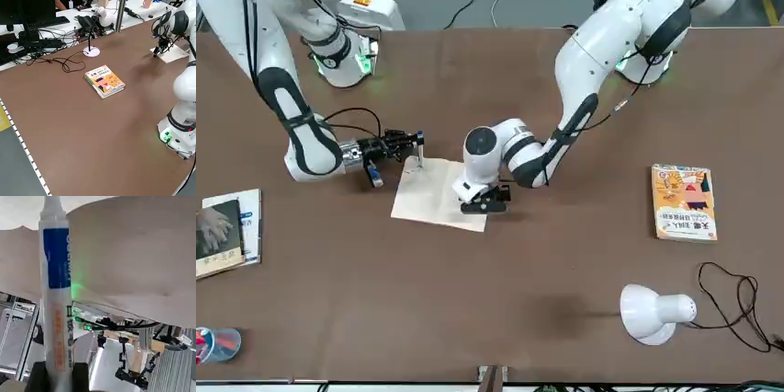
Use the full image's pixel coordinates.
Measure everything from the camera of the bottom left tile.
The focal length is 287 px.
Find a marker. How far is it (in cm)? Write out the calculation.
Position in the image: (54, 308)
Endpoints: (41, 297), (71, 297)
Span in the image = 71 - 41 = 30 px
Actual span ~ 1.3 cm
Depth = focal length * actual span / span in the image = 287 * 1.3 / 30 = 12.4 cm
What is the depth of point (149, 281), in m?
0.338
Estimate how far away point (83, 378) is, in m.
0.128
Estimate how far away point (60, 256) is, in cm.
12.4
